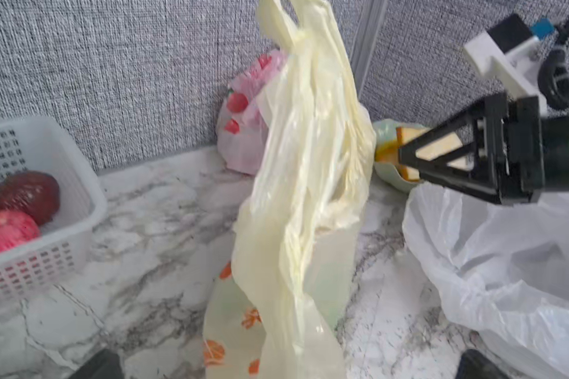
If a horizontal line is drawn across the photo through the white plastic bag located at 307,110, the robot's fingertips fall below it.
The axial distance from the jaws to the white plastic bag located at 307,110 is 4.8 inches.
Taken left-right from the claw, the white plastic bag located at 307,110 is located 0.6 inches right.
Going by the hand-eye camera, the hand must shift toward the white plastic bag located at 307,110 up.
